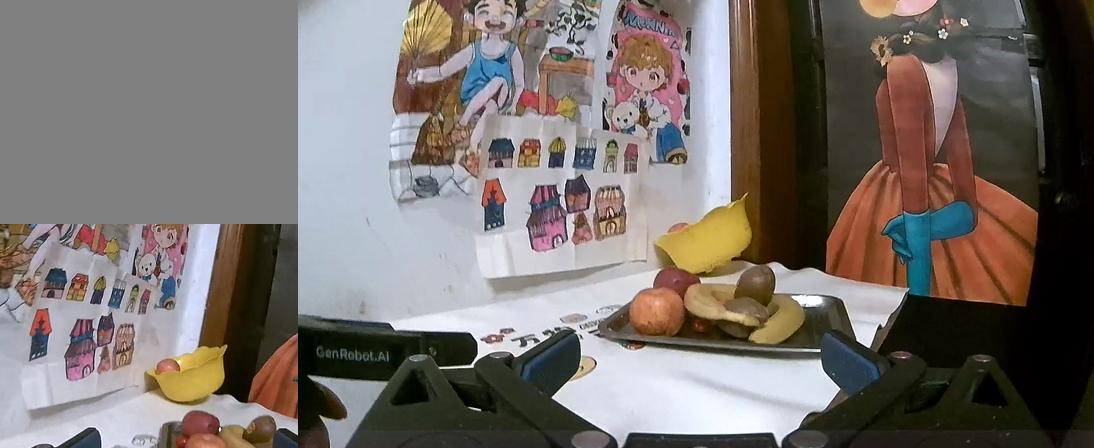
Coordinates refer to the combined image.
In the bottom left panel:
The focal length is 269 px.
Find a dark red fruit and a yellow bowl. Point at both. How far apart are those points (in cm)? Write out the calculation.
Dark red fruit: at (201, 422), depth: about 45.1 cm
Yellow bowl: at (190, 380), depth: about 64.0 cm
Difference in the image plane: about 6.2 cm
Depth difference = 64.0 - 45.1 = 18.9 cm
Straight-line distance = sqrt(difference in the image plane^2 + depth difference^2) = sqrt(6.2^2 + 18.9^2) = 19.9 cm
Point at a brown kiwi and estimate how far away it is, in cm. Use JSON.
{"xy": [261, 428], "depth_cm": 45.9}
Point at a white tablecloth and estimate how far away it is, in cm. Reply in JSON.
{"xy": [119, 415], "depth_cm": 54.5}
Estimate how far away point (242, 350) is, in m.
1.045
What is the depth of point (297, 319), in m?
0.959
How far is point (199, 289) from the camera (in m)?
0.857
